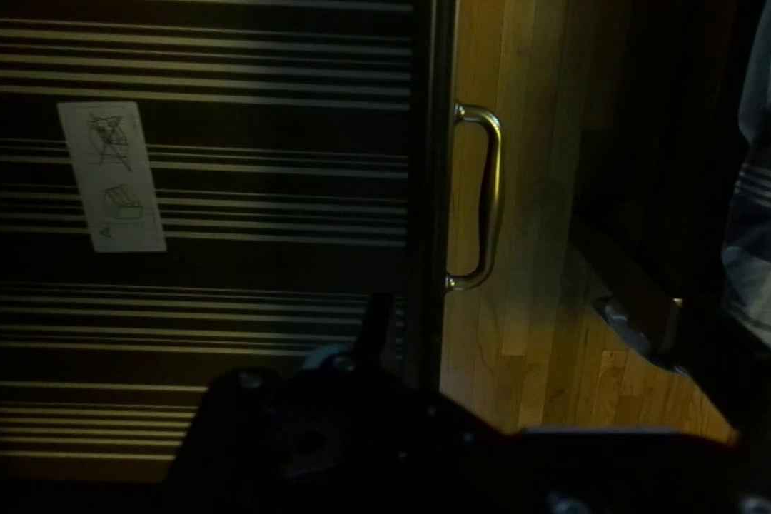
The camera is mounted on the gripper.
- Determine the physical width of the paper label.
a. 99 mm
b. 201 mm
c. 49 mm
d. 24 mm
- c
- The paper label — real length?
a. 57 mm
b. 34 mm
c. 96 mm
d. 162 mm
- c
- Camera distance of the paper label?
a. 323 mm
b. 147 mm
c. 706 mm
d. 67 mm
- a
